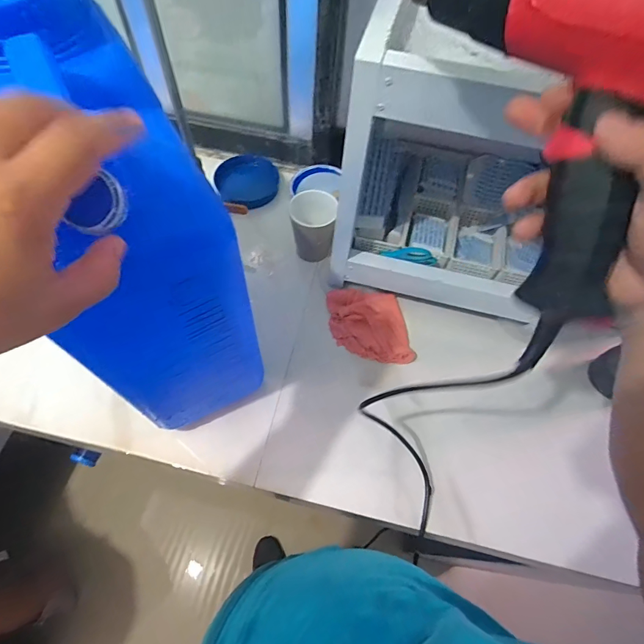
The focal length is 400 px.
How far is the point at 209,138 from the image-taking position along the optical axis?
0.857 metres

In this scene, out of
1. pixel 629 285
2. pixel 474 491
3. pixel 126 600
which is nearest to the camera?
pixel 629 285

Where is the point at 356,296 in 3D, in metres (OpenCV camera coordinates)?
(0.056, -0.040, 0.656)

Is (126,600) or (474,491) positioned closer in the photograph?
(474,491)

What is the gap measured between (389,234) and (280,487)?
1.348ft

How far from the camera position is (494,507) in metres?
0.541

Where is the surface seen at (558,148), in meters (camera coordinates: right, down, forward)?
(0.144, -0.104, 0.253)

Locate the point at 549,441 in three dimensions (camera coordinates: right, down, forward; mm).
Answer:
(328, 173, 576)

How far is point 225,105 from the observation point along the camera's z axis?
0.753 metres

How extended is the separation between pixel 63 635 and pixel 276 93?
1485 millimetres

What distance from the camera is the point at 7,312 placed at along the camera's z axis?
17.5 cm

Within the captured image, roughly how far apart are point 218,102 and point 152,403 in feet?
1.903

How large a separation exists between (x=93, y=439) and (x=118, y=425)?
0.121ft

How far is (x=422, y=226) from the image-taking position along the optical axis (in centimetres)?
67.4

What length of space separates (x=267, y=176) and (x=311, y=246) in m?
0.216

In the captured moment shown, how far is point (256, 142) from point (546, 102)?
63.5 cm

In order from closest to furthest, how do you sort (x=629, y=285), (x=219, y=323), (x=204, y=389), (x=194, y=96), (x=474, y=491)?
(x=629, y=285)
(x=219, y=323)
(x=204, y=389)
(x=474, y=491)
(x=194, y=96)

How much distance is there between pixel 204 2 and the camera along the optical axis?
0.627 m

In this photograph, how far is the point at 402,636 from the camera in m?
0.296

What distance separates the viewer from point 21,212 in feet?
0.542

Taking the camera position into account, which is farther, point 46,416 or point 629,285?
point 46,416

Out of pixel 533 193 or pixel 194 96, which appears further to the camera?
pixel 194 96

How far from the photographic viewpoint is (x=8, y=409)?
566 millimetres
